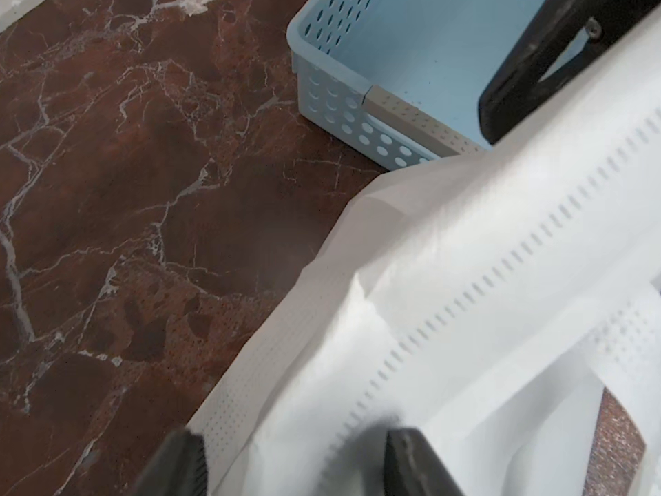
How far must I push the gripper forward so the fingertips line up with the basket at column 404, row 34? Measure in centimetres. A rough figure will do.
Estimated 35 centimetres.
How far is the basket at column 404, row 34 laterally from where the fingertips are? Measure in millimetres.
94 millimetres right.
